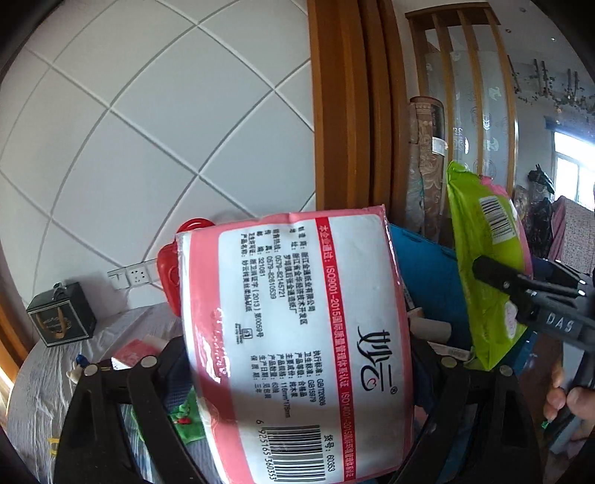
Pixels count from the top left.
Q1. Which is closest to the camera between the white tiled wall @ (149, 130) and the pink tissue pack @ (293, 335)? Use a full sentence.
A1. Of the two, the white tiled wall @ (149, 130) and the pink tissue pack @ (293, 335), the one nearest the camera is the pink tissue pack.

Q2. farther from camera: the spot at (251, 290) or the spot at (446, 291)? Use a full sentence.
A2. Of the spot at (251, 290) and the spot at (446, 291), the more distant from the viewpoint is the spot at (446, 291).

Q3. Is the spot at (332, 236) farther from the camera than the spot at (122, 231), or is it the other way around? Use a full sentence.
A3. Checking the spot at (332, 236) against the spot at (122, 231), the farther from the camera turns out to be the spot at (122, 231).

